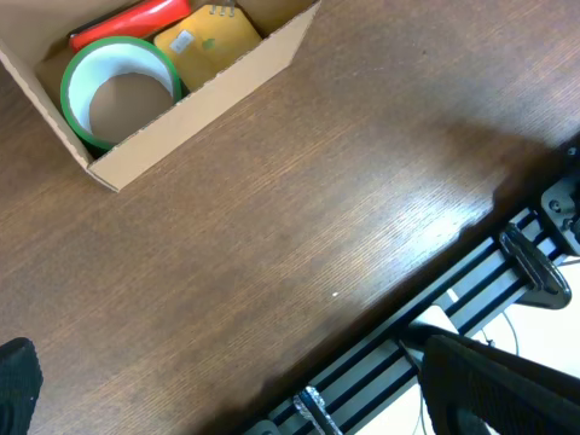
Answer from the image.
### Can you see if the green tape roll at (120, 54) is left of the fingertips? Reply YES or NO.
YES

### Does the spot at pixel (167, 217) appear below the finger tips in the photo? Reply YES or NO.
NO

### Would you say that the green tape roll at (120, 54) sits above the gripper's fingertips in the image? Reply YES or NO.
YES

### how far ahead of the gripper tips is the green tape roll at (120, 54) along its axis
267 millimeters

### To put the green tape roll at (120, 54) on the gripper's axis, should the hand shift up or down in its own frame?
up

